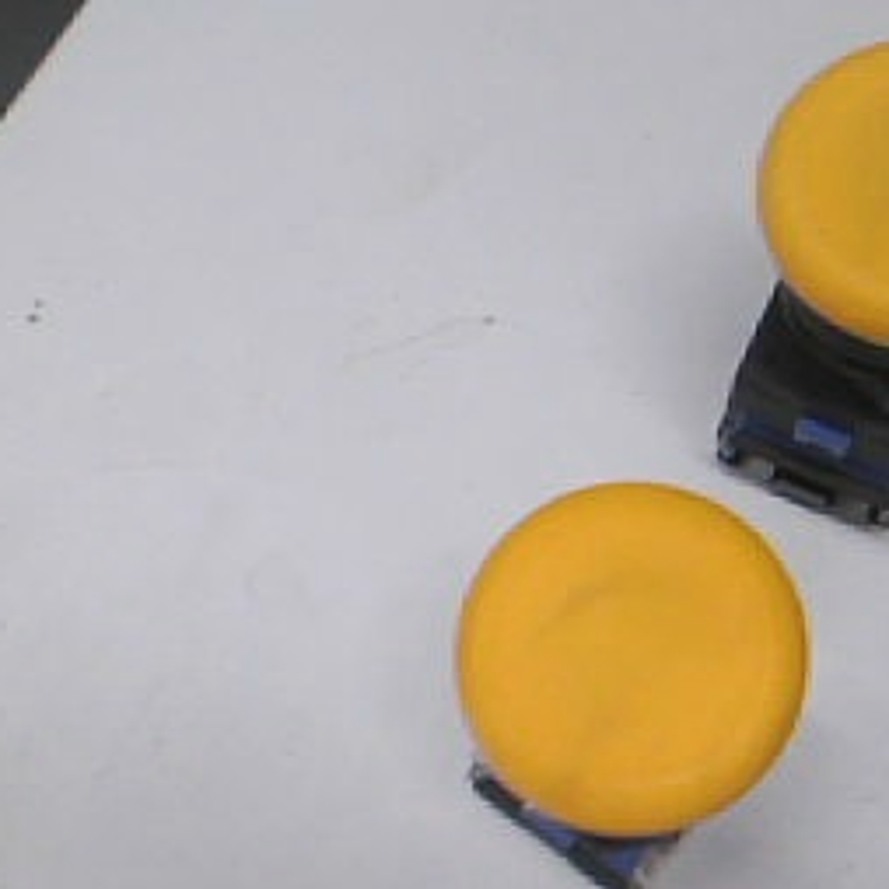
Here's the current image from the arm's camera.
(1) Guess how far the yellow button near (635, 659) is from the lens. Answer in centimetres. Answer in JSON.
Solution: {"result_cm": 18.3}
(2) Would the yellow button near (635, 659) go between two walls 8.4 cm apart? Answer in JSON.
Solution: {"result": true}
